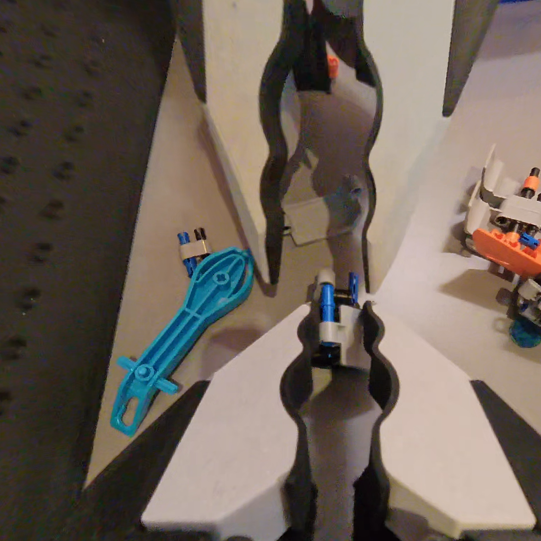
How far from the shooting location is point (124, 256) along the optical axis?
204mm

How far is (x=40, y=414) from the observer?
15.7cm

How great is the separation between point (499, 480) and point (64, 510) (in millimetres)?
158

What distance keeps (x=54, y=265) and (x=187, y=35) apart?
0.352 feet

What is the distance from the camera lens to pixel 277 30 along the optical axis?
0.423ft

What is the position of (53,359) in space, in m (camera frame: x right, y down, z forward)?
(-0.084, 0.038, 0.167)

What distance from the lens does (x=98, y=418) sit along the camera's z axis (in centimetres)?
17.2

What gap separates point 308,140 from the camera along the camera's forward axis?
0.24 meters

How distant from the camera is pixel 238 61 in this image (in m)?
0.14

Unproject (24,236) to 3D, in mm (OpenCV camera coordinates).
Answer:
(-102, -10, 194)

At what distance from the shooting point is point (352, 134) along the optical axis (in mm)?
239

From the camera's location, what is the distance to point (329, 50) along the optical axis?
0.26 meters

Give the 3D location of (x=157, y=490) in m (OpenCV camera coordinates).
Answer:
(-0.019, 0.039, 0.066)

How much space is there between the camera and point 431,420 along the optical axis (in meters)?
0.07
